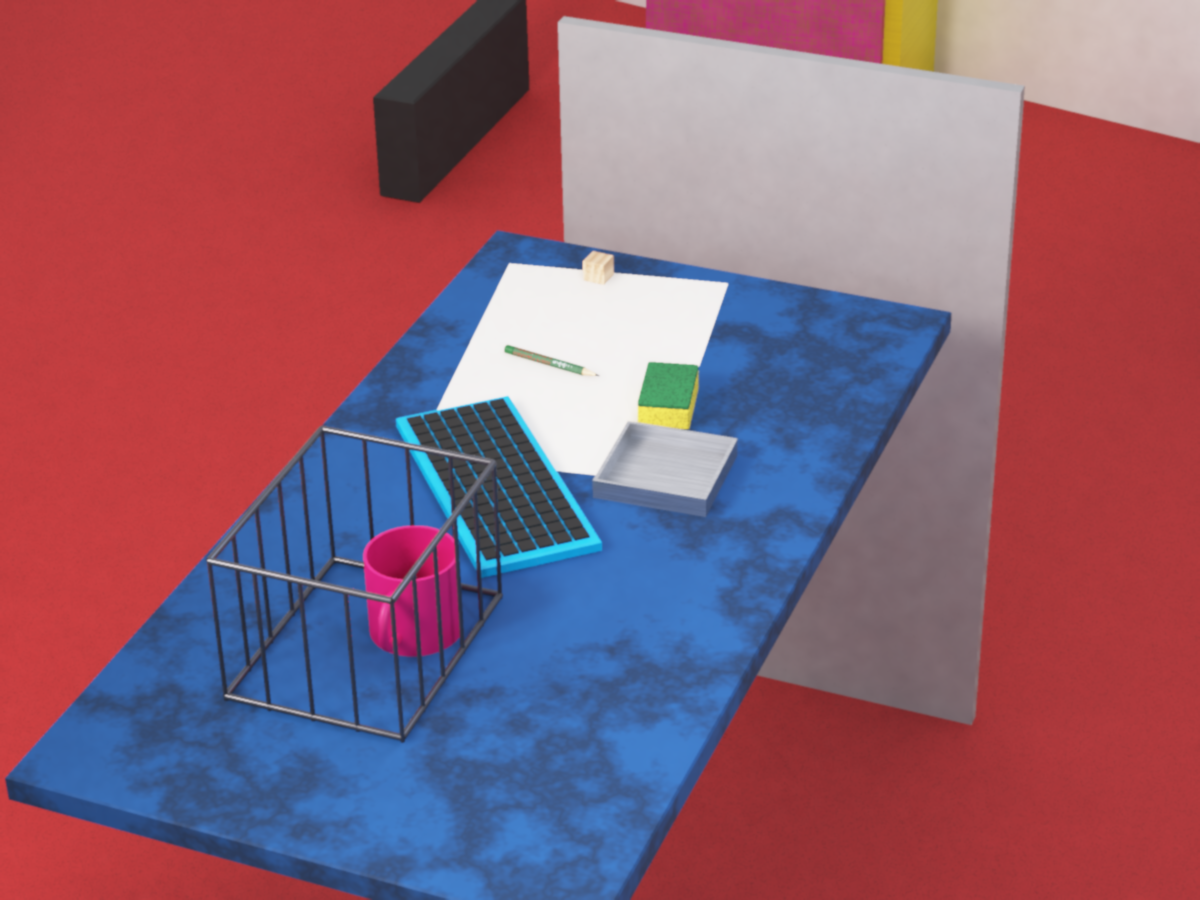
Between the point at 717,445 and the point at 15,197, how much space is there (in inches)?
103.21

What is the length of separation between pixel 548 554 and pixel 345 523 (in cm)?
22.7

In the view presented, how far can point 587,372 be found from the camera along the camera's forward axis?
9.624ft

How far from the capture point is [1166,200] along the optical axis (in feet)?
16.241

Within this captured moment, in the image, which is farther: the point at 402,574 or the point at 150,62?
the point at 150,62

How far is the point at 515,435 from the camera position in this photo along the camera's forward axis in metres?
2.810

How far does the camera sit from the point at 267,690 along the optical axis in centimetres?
243.8

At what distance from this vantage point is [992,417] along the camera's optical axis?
11.094 feet

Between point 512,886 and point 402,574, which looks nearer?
point 512,886

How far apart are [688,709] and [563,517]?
0.317 meters

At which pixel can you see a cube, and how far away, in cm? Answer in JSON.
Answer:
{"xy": [598, 268], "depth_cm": 310.2}

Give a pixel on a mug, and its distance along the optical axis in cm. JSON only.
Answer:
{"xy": [387, 574], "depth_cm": 256.0}

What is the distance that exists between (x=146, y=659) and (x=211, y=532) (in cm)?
157.9

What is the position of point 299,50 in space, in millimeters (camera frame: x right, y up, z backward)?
(-644, 856, -5587)

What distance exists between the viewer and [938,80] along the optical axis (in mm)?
3158

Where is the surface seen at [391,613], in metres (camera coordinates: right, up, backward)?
(-0.186, -0.146, -2.327)

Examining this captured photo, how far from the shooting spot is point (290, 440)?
4.306 meters

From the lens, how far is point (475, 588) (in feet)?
8.517
